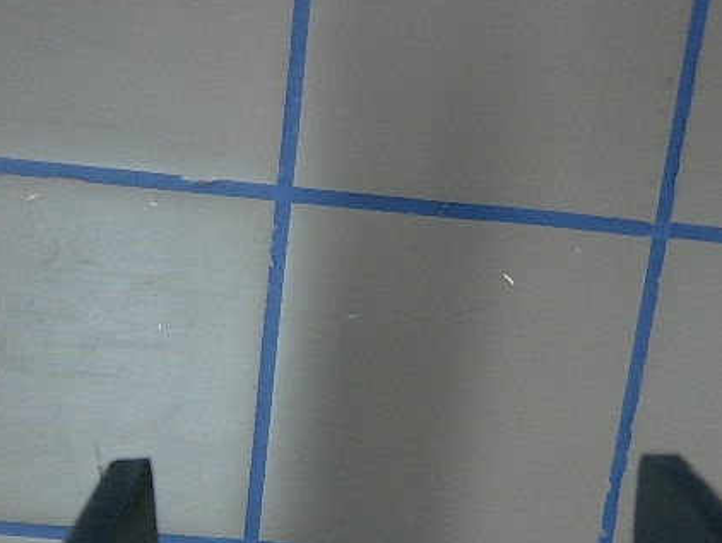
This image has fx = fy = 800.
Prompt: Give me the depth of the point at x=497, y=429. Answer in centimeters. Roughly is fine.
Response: About 53 cm

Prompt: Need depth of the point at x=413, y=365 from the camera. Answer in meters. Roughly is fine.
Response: About 0.52 m

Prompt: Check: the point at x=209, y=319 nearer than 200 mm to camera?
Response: No

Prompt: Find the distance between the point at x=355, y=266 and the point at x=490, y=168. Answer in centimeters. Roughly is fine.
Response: About 10 cm

